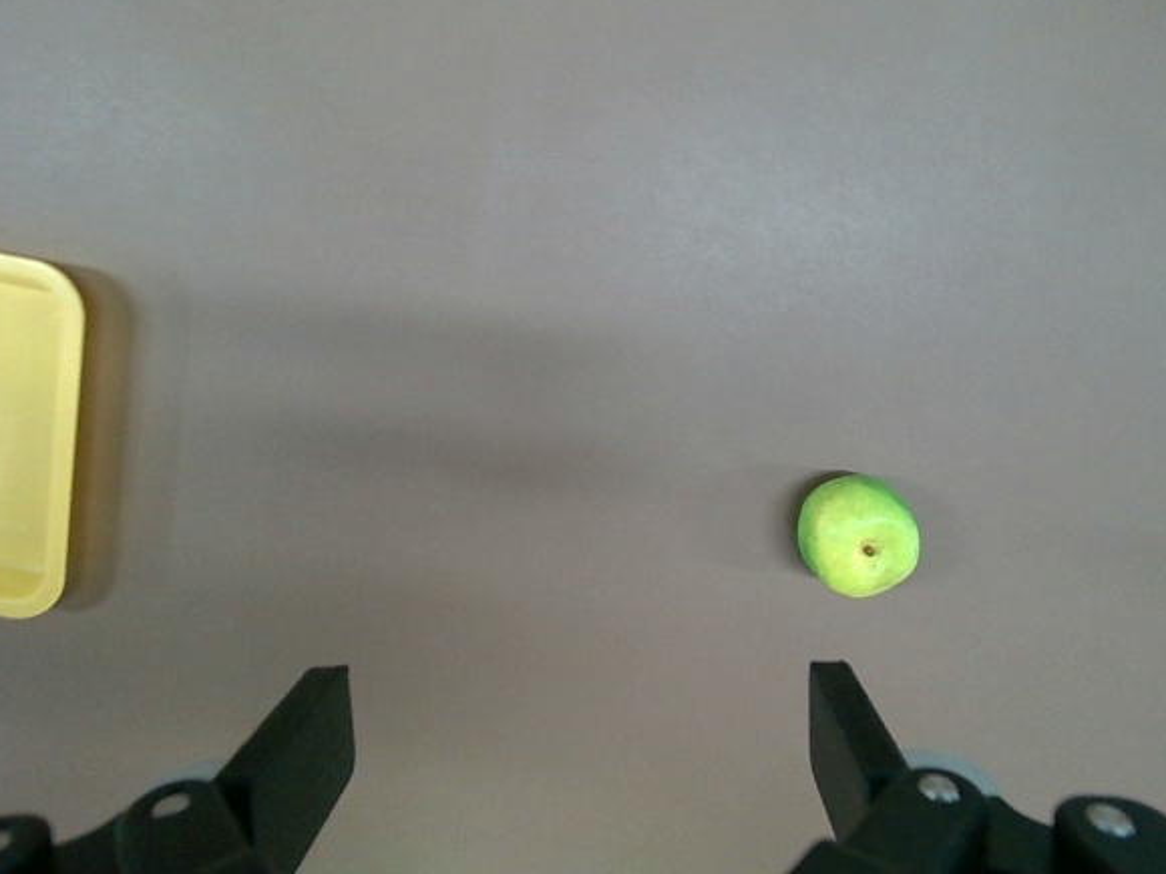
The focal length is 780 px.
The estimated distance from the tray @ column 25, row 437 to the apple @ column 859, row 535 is 23.7 in.
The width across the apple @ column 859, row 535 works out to 3.3 in.
